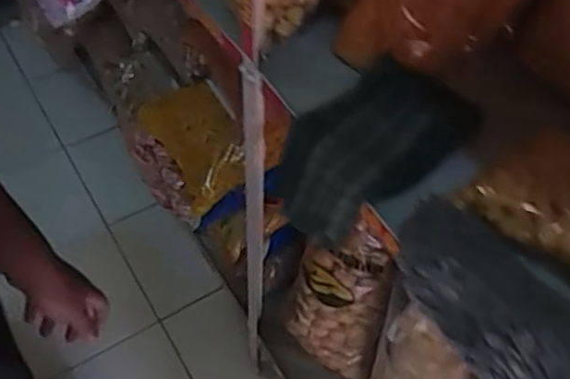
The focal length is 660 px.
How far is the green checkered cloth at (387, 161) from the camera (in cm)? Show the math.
Opposite edges: (287, 219), (454, 91)
Physical span ≈ 21.7 cm
Span in pixels = √((454 − 287)² + (219 − 91)²) = 210 px
Distance from the camera = focal length × physical span ÷ span in pixels = 660 × 21.7 ÷ 210 = 68.2 cm
